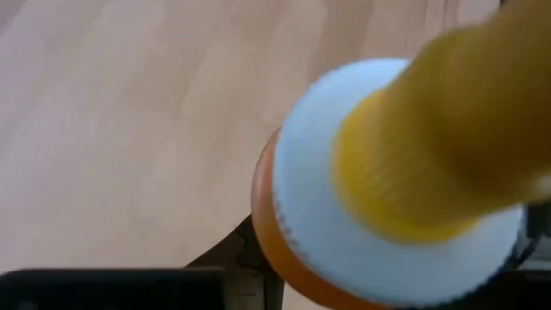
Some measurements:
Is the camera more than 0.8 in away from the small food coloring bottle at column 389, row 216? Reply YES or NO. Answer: YES
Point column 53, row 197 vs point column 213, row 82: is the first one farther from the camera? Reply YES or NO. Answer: NO
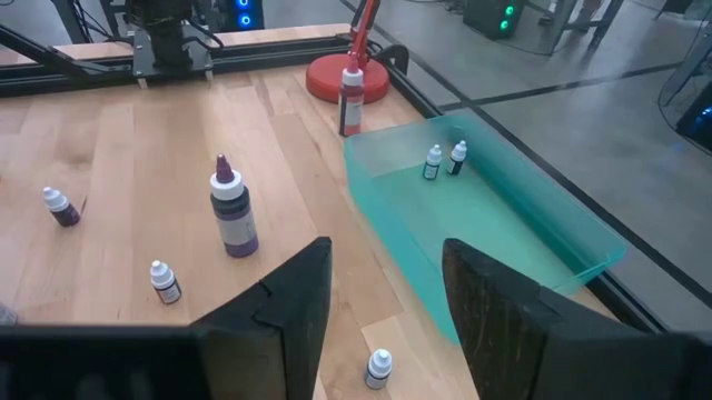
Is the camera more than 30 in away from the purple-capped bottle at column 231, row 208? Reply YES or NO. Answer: NO
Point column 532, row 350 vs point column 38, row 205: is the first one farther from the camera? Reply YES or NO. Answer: NO
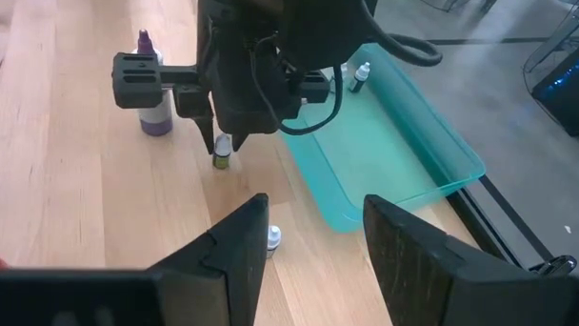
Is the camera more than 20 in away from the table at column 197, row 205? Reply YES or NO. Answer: NO
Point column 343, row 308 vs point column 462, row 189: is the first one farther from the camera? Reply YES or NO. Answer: NO
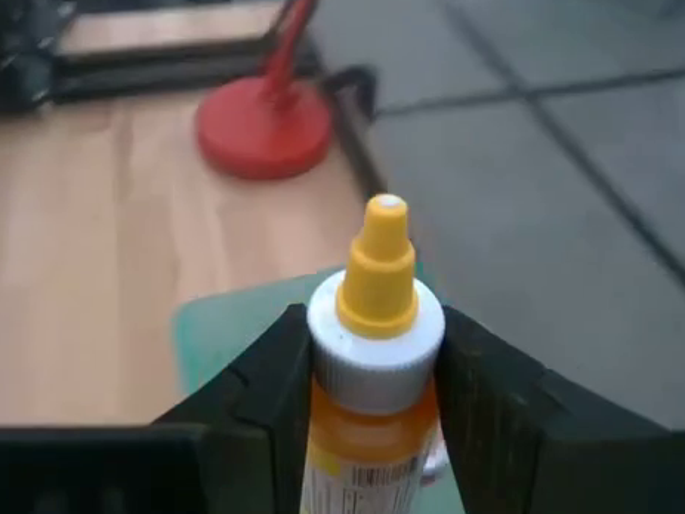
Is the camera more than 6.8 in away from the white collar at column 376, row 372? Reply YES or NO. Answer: NO
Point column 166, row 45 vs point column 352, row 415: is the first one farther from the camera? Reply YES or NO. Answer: YES
